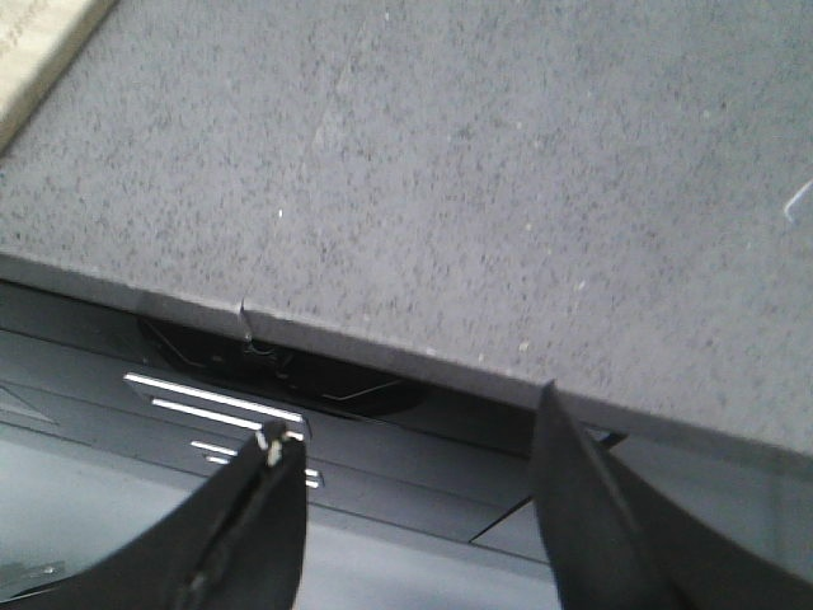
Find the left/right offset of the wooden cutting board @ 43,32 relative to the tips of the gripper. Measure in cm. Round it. left 22 cm
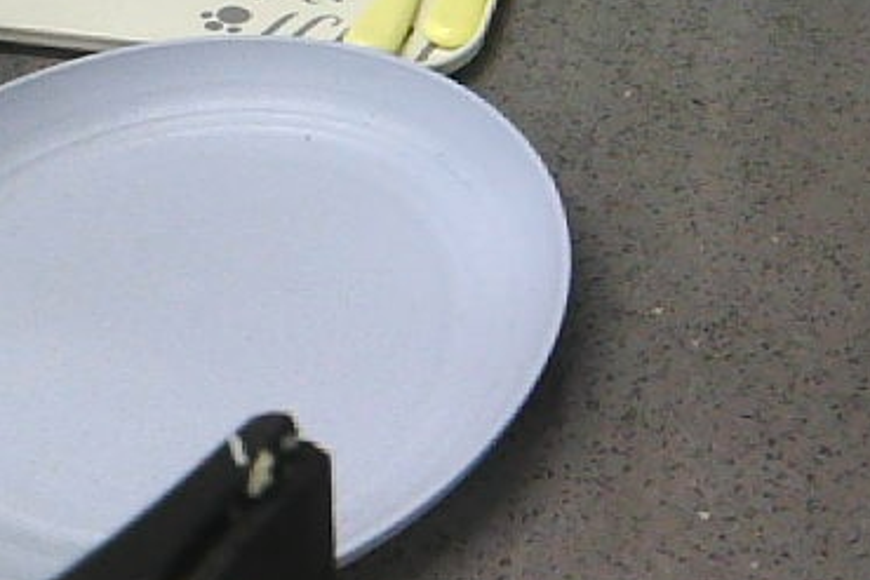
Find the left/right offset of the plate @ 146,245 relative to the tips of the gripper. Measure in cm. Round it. left 15 cm
